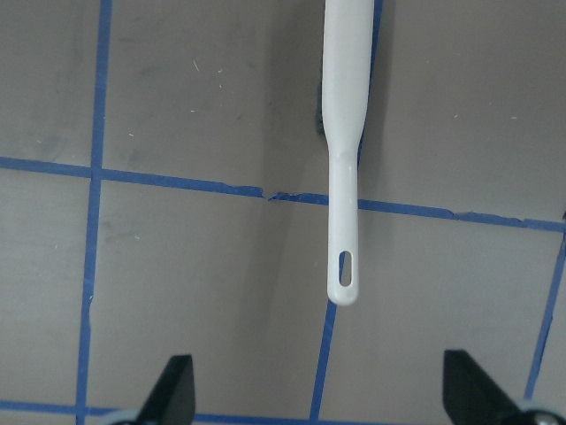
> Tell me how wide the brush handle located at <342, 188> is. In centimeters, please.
2.3 cm
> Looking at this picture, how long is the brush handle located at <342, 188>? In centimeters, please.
12.0 cm
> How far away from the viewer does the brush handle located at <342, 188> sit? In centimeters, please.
32.7 cm
